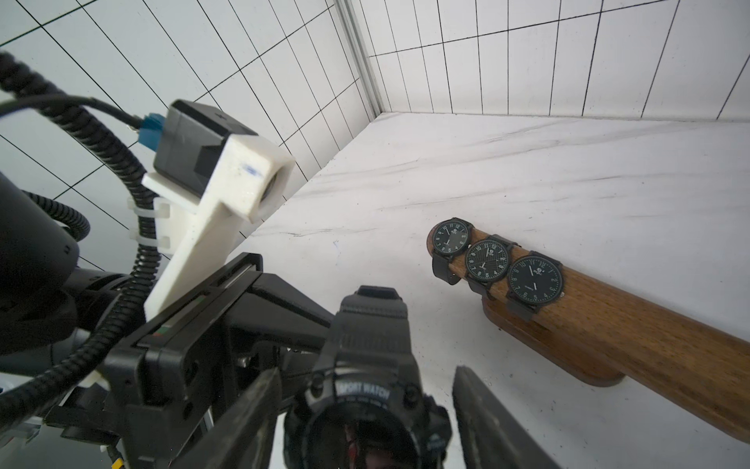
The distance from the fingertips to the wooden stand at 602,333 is 8 inches.
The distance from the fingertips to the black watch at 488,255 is 8 inches.
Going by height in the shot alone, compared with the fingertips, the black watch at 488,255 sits higher.
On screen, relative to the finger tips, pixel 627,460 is lower.
